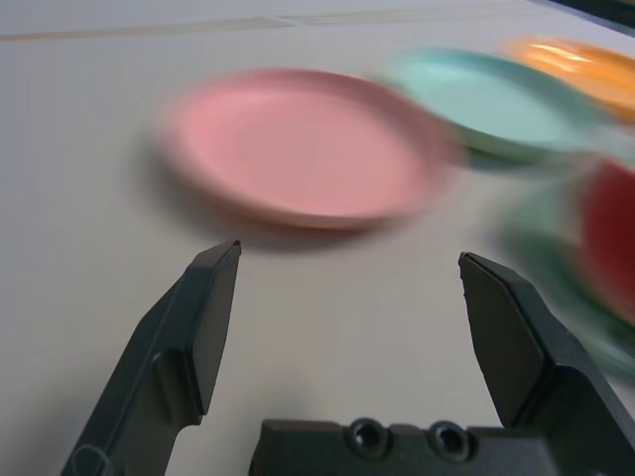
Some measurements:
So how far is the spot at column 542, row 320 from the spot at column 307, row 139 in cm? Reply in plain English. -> Roughly 24.5 cm in a straight line.
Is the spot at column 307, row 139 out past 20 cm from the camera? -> yes
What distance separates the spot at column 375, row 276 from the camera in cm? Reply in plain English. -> The spot at column 375, row 276 sits about 22.5 cm away.
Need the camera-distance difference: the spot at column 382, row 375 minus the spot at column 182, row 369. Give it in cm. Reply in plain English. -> Roughly 10.2 cm farther from the camera.
